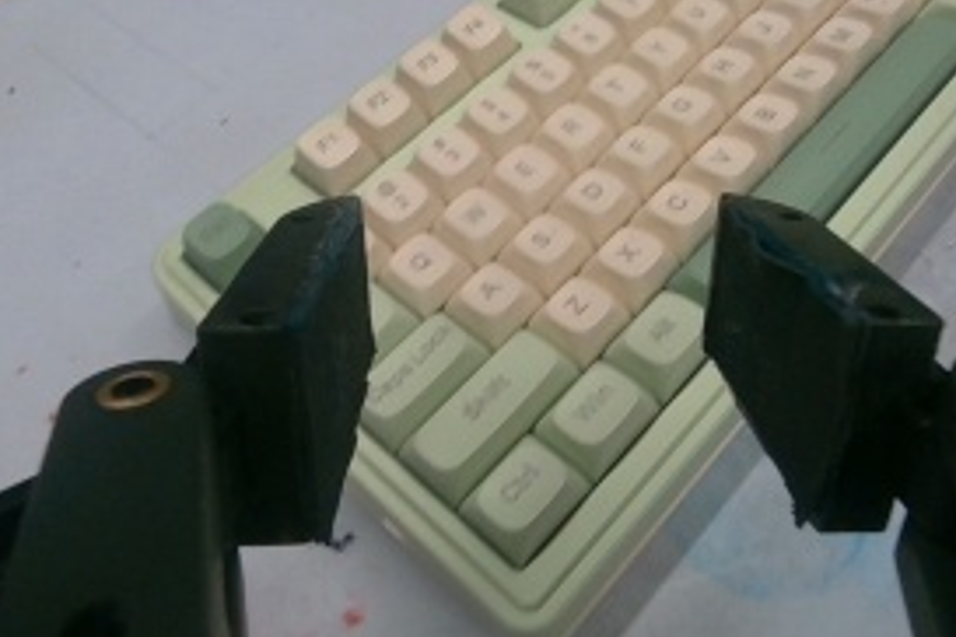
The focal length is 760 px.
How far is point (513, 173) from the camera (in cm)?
19.7
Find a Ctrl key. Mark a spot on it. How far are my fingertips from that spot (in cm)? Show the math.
Where the fingertips would meet: pixel (535, 272), depth ≈ 10.8 cm
Ctrl key: pixel (523, 502), depth ≈ 15.1 cm
Ahead = object depth − fingertip depth = 15.1 − 10.8 = 4.3 cm
Right of the fingertips ≈ 0.0 cm
Down from the fingertips ≈ 4.4 cm
Distance = √(ahead² + right² + down²) = √(4.3² + 0.0² + 4.4²) = 6.2 cm
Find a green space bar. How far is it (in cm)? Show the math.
Pixel: (849, 138)
Edge pixels: (846, 94), (895, 139)
Span in pixels = √((895 − 846)² + (139 − 94)²) = 67 px
True span ≈ 1.7 cm
Depth = focal length × true span / span in pixels = 760 × 1.7 / 67 = 19.3 cm
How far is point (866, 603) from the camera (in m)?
0.158
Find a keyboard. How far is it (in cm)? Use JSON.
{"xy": [772, 40], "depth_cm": 21.1}
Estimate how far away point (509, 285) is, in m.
0.179
